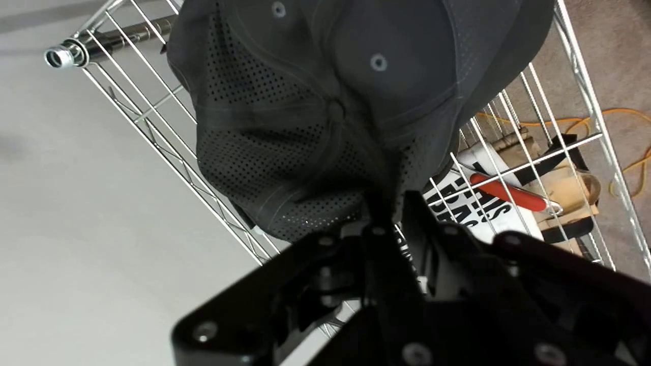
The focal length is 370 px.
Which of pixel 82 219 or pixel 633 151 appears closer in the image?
pixel 82 219

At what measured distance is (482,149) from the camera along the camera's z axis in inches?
24.46

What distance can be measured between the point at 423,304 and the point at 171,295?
0.677m

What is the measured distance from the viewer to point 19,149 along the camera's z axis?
60.4cm

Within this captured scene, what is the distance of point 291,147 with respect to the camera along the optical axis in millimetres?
231

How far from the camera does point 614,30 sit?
1.112 meters

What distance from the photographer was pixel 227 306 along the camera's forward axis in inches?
3.58

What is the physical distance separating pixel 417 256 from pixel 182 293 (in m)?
0.645

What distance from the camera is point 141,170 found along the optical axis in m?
0.756

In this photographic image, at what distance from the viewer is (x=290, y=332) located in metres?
0.103

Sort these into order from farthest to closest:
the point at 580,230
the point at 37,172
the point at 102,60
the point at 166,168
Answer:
the point at 166,168, the point at 580,230, the point at 37,172, the point at 102,60

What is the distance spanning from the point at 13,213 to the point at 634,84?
5.245 feet

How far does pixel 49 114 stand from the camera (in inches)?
26.55

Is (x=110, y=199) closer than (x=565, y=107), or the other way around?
(x=110, y=199)

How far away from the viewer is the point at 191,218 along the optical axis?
786mm

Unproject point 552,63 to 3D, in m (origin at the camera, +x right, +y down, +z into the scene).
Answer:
(0.711, -0.381, 1.182)

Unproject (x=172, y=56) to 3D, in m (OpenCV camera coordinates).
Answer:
(-0.133, -0.109, 0.318)

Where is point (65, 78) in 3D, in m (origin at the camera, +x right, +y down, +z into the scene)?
(-0.522, -0.211, 0.742)

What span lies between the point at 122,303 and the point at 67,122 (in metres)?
0.354

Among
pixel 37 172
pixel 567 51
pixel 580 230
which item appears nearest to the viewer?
pixel 567 51

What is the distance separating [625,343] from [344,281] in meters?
0.074

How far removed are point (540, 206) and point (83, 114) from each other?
33.63 inches
